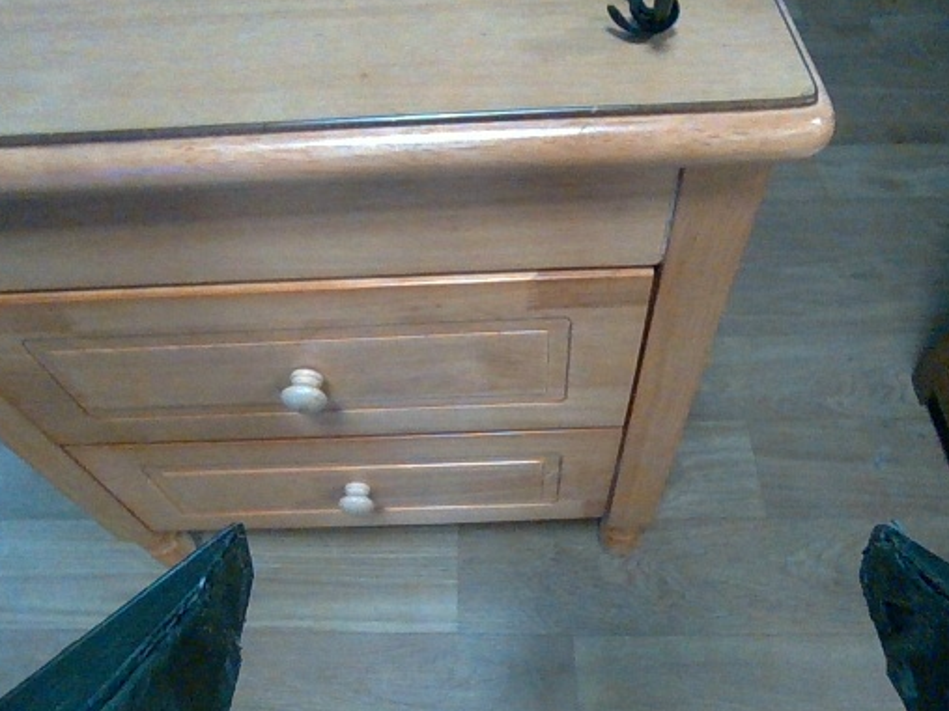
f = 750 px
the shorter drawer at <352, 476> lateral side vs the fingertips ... left
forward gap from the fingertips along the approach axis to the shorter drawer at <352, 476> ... 35 cm
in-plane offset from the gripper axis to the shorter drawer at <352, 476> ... left by 10 cm; down by 26 cm
